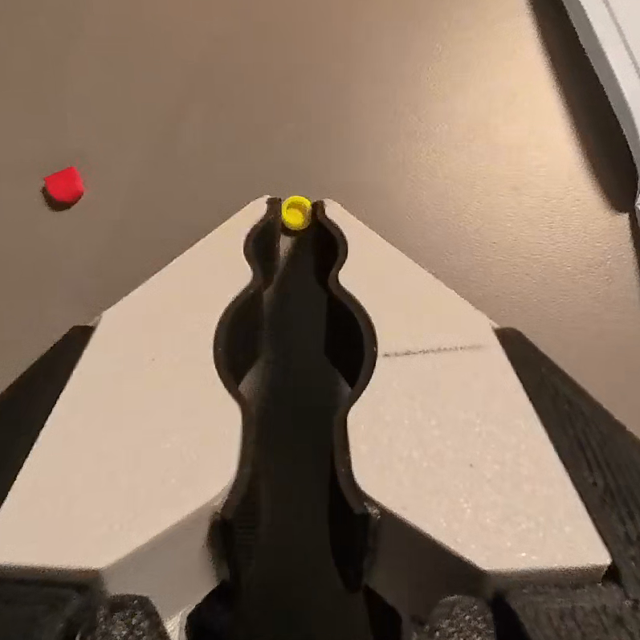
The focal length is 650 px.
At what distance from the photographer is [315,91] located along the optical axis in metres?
0.16

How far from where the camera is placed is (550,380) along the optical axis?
89mm

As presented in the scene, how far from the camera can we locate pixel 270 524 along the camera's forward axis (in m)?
0.14

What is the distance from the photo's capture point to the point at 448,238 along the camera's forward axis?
15.5 centimetres

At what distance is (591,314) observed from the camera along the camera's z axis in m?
0.15

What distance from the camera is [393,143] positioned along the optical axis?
0.16m

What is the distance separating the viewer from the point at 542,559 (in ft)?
0.22

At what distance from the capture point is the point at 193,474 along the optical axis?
0.07m
